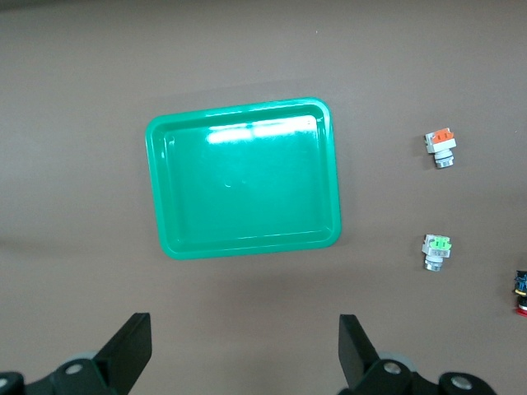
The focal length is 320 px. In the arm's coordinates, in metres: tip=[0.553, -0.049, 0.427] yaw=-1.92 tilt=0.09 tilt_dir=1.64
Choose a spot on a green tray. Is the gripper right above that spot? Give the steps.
Green tray: at (244, 174)
Spot straight below the gripper: (280, 205)
Offset right in the picture ≈ -0.066 m
Offset up in the picture ≈ 0.058 m
Picture right, in the arm's axes = (cos(yaw), sin(yaw)) = (cos(-1.92), sin(-1.92)) = (-0.342, -0.940)
Picture up, in the arm's axes = (-sin(yaw), cos(yaw)) = (0.940, -0.342)
Move = offset right × picture right + offset up × picture up = -0.066 × (-0.342, -0.940) + 0.058 × (0.940, -0.342) = (0.077, 0.042) m
New position = tip + move = (0.553, -0.049) + (0.077, 0.042) = (0.630, -0.007) m
Length of the move = √(0.077² + 0.042²) = 0.088 m
Lined up (within 0.02 m)? 0.088 ≥ 0.02, so no
